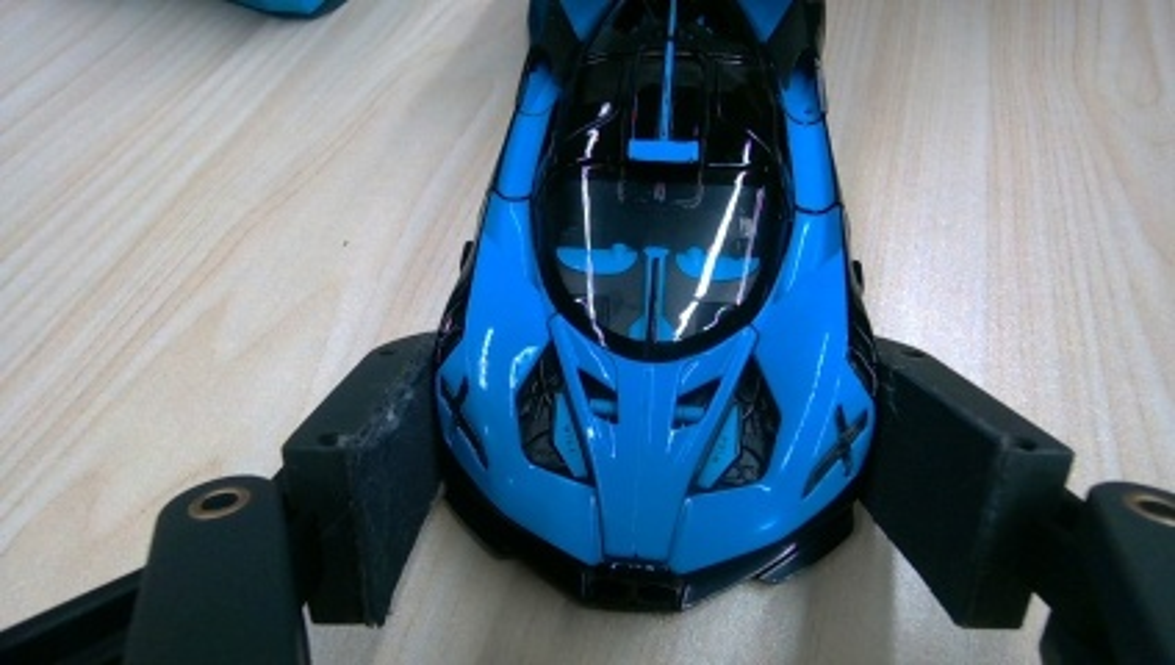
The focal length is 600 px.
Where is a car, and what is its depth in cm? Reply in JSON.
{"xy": [655, 389], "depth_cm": 7.9}
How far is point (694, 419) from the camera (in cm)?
7.7
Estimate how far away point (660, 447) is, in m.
0.077
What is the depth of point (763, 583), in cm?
9.5
